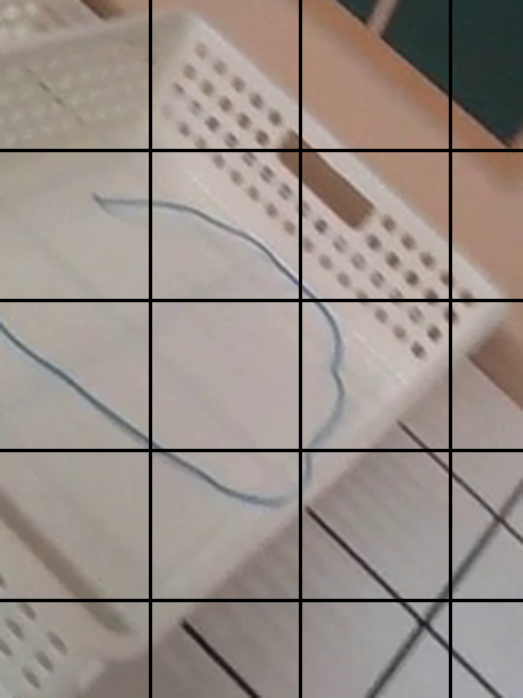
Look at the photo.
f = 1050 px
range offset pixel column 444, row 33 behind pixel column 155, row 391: 3.9 inches
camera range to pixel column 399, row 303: 23.3 inches
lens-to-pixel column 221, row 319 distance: 22.1 inches
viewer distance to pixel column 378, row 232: 23.0 inches
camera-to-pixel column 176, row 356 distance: 20.8 inches
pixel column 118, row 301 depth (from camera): 21.0 inches
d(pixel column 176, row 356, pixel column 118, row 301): 1.6 inches
